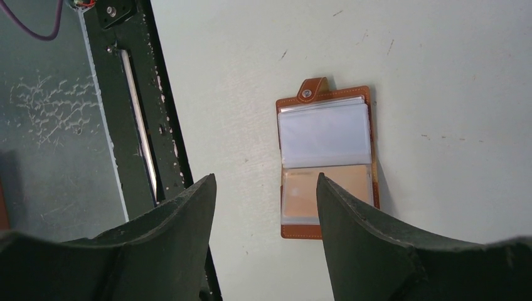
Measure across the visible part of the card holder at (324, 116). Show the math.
True size ~ 10.1 cm
Edges: (282, 160), (376, 156)
Size in the image = sqrt((376 - 282)**2 + (160 - 156)**2) = 94 px
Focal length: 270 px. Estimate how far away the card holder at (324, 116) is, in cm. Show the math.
Distance = focal length * true size / size in the image = 270 * 10.1 / 94 = 29.0 cm
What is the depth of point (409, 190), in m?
0.271
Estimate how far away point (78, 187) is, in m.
0.459
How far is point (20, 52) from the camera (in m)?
0.505
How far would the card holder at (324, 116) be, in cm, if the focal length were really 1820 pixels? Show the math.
Distance = focal length * true size / size in the image = 1820 * 10.1 / 94 = 195.6 cm
